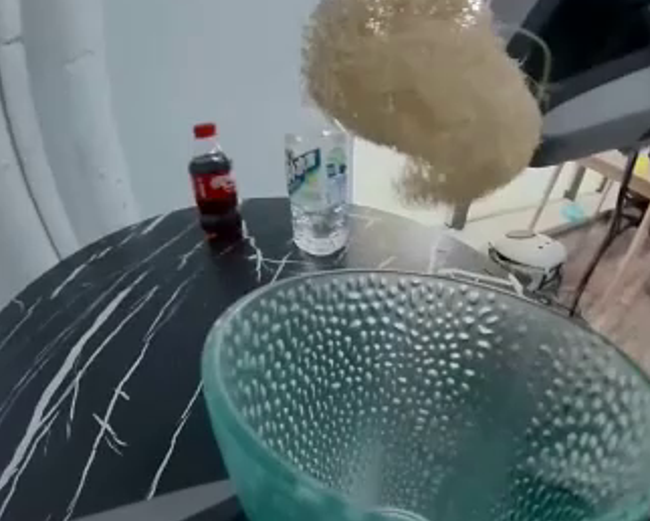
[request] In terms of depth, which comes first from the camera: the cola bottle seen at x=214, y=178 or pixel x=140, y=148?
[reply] the cola bottle seen at x=214, y=178
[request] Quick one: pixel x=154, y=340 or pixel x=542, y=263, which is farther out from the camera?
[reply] pixel x=542, y=263
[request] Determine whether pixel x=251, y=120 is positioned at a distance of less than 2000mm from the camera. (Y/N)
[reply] Y
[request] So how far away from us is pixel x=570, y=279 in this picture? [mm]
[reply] approximately 1447mm
